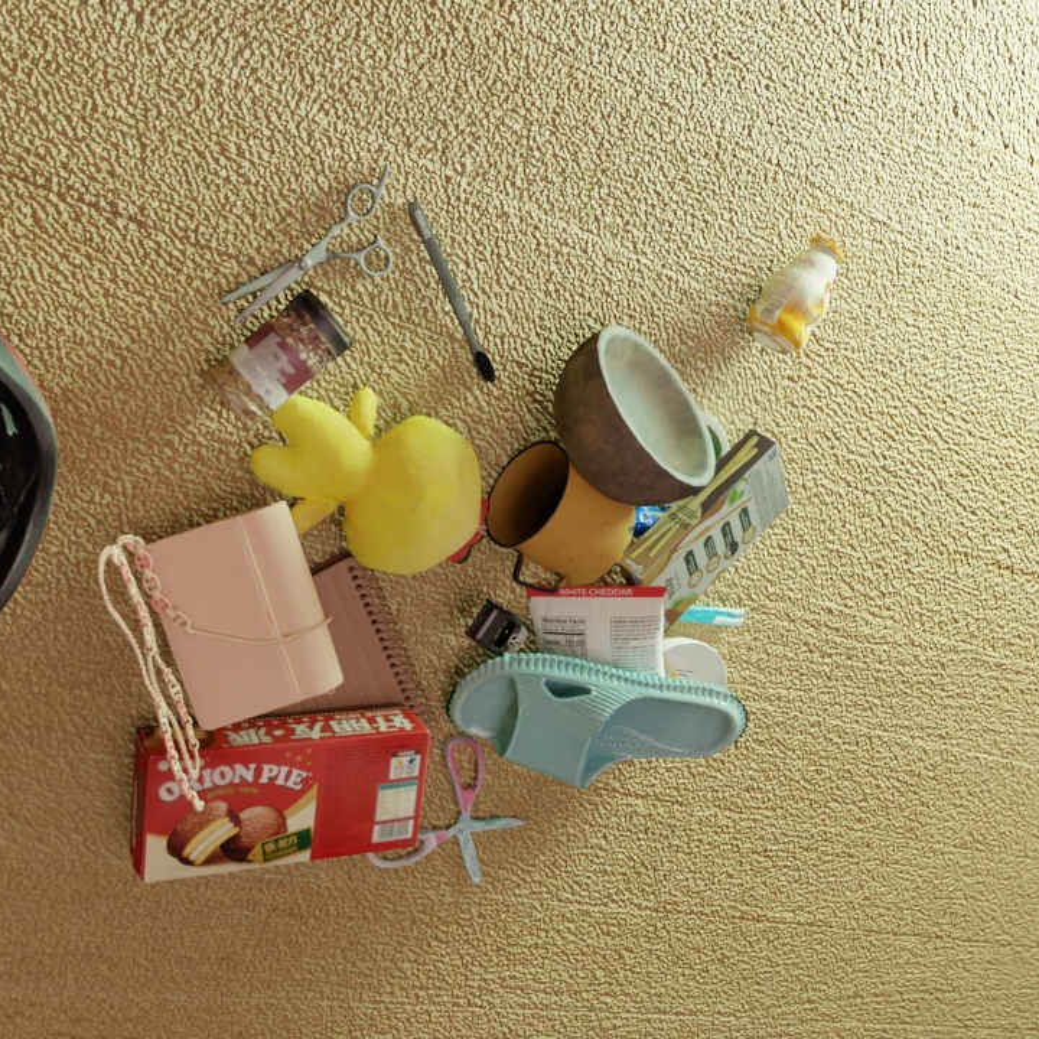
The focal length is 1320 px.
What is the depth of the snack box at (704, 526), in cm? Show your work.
Edge pixels: (630, 582), (774, 441)
True size across the line of sight ~ 19.1 cm
Size in the image = sqrt((774 - 630)**2 + (582 - 441)**2) = 202 px
Depth = focal length * true size / size in the image = 1320 * 19.1 / 202 = 124.8 cm
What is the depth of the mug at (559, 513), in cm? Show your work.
Edge pixels: (497, 477), (624, 553)
True size across the line of sight ~ 12.9 cm
Size in the image = sqrt((624 - 497)**2 + (553 - 477)**2) = 148 px
Depth = focal length * true size / size in the image = 1320 * 12.9 / 148 = 115.1 cm
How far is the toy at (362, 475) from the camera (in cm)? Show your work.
Edge pixels: (270, 419), (479, 526)
True size across the line of sight ~ 19.0 cm
Size in the image = sqrt((479 - 270)**2 + (526 - 419)**2) = 235 px
Depth = focal length * true size / size in the image = 1320 * 19.0 / 235 = 106.7 cm
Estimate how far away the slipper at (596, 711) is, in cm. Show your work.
Edge pixels: (453, 690), (731, 745)
True size across the line of sight ~ 25.6 cm
Size in the image = sqrt((731 - 453)**2 + (745 - 690)**2) = 283 px
Depth = focal length * true size / size in the image = 1320 * 25.6 / 283 = 119.4 cm
